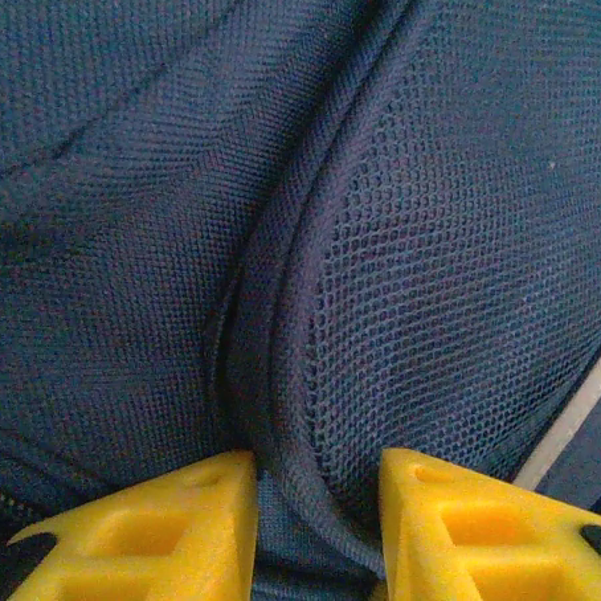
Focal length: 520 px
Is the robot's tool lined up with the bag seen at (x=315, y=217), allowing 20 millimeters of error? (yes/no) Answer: No.
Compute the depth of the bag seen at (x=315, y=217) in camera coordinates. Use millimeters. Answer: 75 millimeters, roughly.
